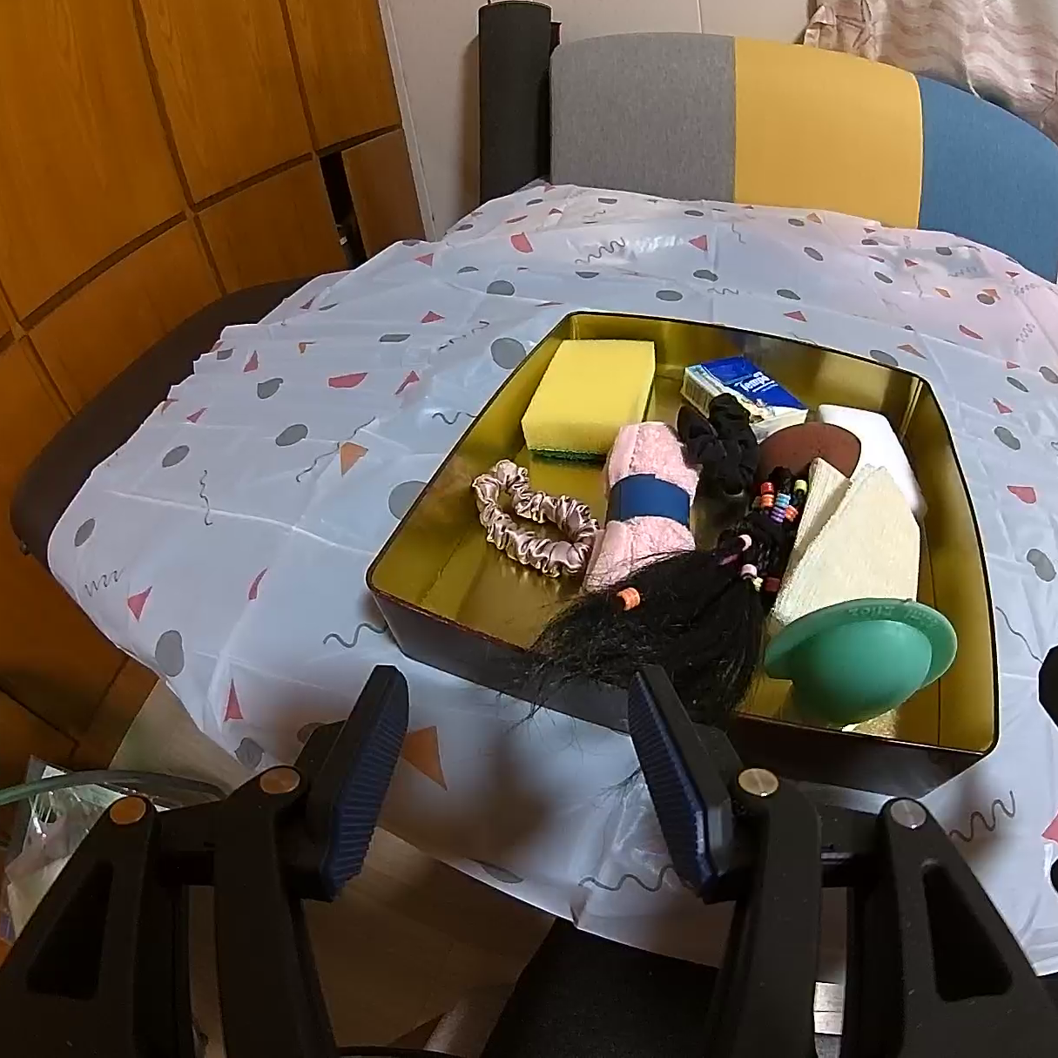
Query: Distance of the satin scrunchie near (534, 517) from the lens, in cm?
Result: 29.7 cm
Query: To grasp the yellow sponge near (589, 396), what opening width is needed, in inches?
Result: 2.9 in
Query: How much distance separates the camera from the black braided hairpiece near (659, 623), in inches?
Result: 6.7 in
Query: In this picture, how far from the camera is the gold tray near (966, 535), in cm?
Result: 20.3 cm
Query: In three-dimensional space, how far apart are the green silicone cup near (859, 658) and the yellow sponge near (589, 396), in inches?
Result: 9.2 in
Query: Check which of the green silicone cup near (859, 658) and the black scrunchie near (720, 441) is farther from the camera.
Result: The black scrunchie
